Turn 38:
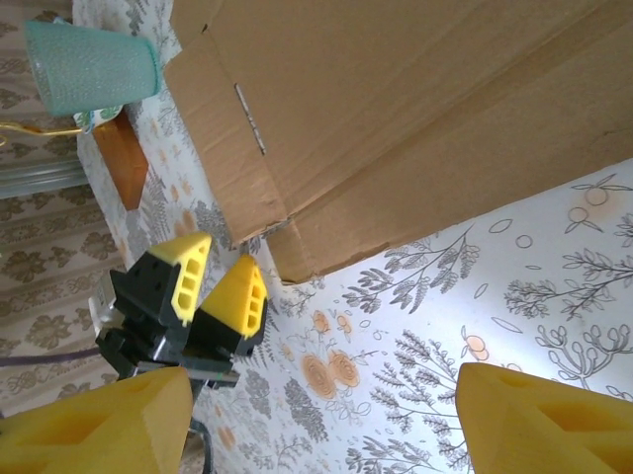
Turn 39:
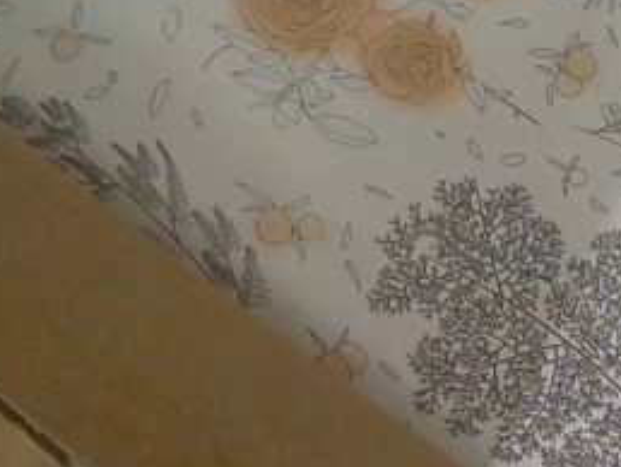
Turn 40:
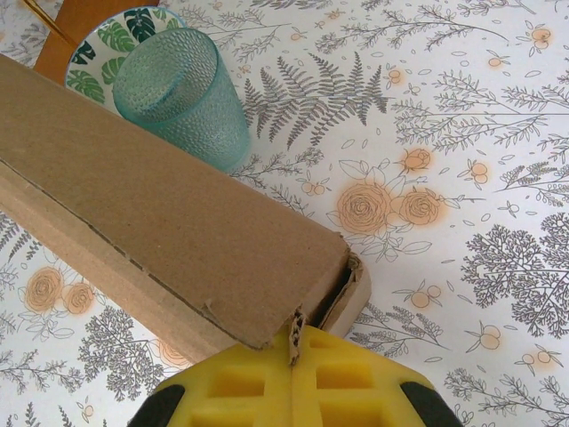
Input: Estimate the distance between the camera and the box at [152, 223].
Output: Approximately 4.3 inches.
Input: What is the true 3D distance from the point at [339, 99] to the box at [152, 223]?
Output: Just about 9.4 inches.
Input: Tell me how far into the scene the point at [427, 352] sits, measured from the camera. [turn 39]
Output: Looks like 10.8 inches.
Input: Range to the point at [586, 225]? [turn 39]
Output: 10.9 inches or so.
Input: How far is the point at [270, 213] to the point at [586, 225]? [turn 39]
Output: Just about 3.8 inches.
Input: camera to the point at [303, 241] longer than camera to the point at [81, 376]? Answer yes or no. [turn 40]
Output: No
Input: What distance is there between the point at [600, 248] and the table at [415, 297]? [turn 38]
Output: Estimated: 3.7 inches.
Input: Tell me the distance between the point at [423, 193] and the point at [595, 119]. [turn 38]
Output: The distance is about 3.0 inches.
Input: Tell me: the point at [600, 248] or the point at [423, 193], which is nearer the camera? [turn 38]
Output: The point at [600, 248] is the nearer one.
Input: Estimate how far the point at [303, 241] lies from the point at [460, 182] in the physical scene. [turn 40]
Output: Roughly 7.8 inches in a straight line.
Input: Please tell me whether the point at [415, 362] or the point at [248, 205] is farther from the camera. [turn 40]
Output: The point at [415, 362] is deeper.
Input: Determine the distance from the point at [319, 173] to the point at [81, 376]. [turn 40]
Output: Straight line: 10.0 inches.
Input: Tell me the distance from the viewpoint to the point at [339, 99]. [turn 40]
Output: Close to 12.0 inches.
